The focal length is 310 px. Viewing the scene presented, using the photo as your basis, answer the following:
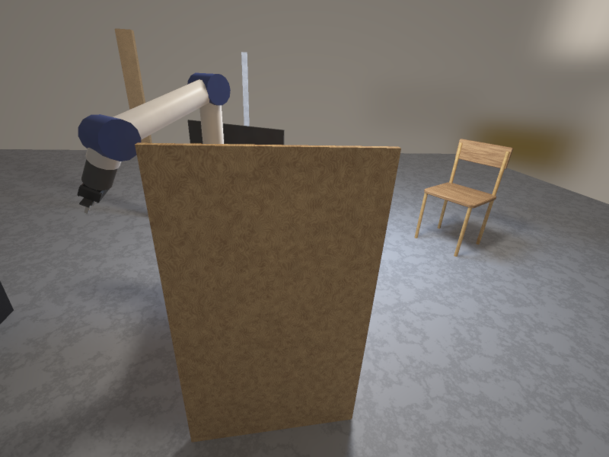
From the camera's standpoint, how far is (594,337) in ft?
5.813

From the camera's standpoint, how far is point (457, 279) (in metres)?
2.235

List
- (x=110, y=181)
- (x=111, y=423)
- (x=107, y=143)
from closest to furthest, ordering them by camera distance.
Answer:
(x=107, y=143) → (x=110, y=181) → (x=111, y=423)

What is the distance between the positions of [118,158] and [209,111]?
41.2 centimetres

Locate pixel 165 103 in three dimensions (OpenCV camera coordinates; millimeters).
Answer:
(-387, -349, 860)

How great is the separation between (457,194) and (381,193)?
1.994 m

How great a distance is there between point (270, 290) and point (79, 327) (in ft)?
4.502

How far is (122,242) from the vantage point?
8.170 ft

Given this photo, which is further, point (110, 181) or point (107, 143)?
point (110, 181)

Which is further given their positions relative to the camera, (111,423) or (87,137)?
(111,423)

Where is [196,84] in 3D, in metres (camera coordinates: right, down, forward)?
(-0.342, -0.452, 0.973)

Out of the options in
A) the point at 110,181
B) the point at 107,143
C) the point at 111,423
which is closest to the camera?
the point at 107,143

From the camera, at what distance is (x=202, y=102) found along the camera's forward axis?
98.5 centimetres

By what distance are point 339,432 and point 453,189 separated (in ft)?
7.085

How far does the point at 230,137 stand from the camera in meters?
1.554

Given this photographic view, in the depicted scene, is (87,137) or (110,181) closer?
(87,137)

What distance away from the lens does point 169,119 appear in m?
0.873

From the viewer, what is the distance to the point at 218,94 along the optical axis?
103.1 centimetres

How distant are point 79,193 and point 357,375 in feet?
3.518

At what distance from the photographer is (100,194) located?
2.630 ft

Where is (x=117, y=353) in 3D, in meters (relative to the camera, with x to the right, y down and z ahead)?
(-0.921, 0.613, 1.522)

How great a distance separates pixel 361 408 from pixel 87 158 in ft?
4.408

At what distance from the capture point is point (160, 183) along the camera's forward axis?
0.731 metres
